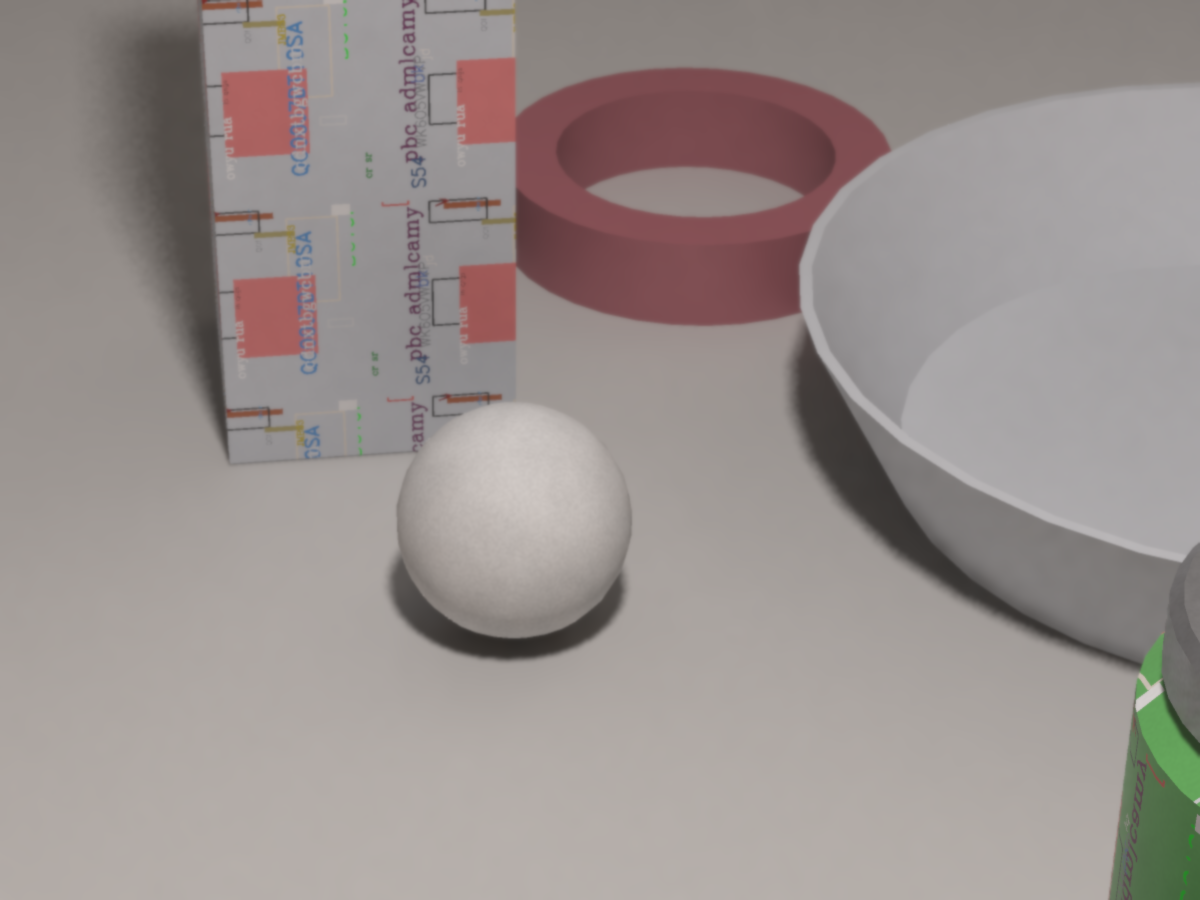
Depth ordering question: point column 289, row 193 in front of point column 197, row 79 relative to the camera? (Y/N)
Y.
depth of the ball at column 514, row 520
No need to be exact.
Roughly 65 cm.
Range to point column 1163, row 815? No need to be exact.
Roughly 47 cm.
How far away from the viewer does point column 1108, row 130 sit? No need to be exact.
Roughly 82 cm.
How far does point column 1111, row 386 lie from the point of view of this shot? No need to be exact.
Roughly 77 cm.
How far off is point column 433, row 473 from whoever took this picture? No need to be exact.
Roughly 66 cm.
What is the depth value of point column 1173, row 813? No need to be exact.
Roughly 47 cm.
